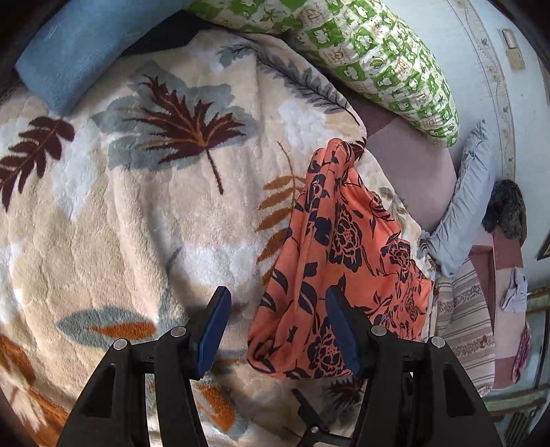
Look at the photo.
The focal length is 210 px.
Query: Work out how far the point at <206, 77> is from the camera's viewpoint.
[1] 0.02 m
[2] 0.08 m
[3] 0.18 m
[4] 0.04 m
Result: 3
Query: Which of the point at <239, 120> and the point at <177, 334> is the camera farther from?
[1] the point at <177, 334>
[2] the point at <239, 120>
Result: 2
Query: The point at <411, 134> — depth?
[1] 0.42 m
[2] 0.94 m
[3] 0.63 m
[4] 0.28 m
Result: 1
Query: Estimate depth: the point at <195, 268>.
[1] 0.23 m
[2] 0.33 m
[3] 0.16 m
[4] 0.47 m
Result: 3
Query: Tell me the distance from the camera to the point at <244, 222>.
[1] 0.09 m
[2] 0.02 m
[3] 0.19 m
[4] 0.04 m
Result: 3
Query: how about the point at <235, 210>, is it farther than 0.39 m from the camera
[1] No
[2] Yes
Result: 1
